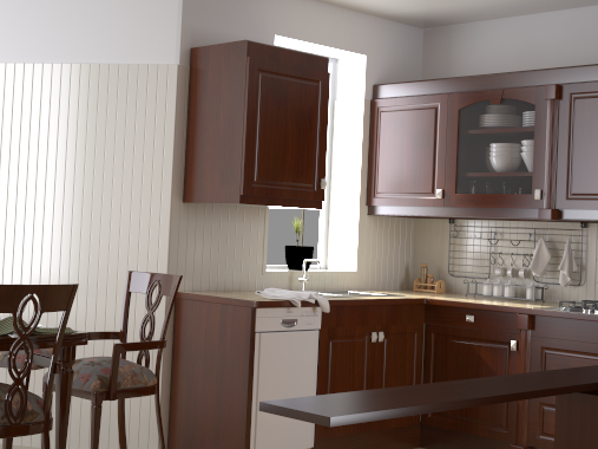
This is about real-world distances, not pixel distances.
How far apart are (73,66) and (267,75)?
1051 millimetres

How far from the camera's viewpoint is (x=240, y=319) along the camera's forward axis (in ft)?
15.9

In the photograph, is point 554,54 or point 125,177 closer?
point 125,177

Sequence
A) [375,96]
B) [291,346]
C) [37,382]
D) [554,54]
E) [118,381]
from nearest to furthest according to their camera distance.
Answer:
[118,381]
[291,346]
[37,382]
[554,54]
[375,96]

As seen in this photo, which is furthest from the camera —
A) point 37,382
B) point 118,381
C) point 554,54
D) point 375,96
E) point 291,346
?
point 375,96

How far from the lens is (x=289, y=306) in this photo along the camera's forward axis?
4.92 metres

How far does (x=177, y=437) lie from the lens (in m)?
5.16

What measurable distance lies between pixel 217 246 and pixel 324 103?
92cm

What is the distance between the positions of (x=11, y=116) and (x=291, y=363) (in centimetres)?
194

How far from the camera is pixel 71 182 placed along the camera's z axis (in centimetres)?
532

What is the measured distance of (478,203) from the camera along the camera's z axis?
558cm

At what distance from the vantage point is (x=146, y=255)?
5213 mm

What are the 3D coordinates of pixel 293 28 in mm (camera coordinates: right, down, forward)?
(-32, -1080, 5735)

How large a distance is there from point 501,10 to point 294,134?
5.17 feet

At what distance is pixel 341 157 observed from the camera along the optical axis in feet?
20.5

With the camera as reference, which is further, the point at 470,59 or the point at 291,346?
the point at 470,59

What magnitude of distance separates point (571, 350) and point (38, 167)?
2.81 metres

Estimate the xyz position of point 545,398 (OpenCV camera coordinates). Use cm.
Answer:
(121, 85, 510)

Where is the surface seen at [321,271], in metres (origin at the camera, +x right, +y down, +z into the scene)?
(0.13, 0.26, 5.96)

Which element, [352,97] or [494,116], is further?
[352,97]

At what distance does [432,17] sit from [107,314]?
2576 mm

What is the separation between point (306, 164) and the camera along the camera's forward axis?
5194mm

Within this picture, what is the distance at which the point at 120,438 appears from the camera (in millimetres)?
4393
